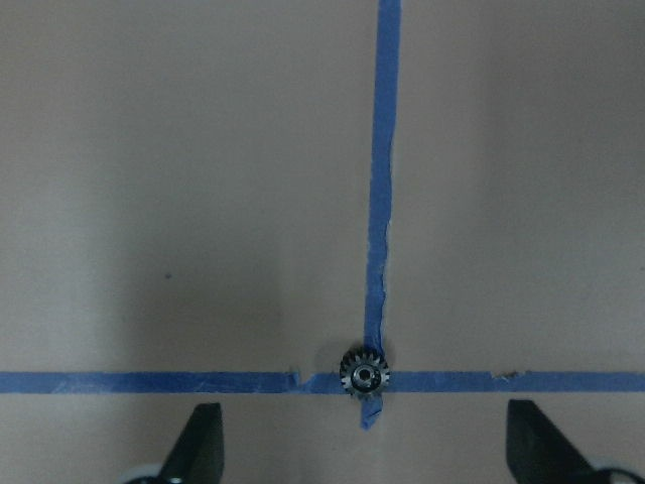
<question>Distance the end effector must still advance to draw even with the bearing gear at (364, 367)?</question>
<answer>Around 4.5cm</answer>
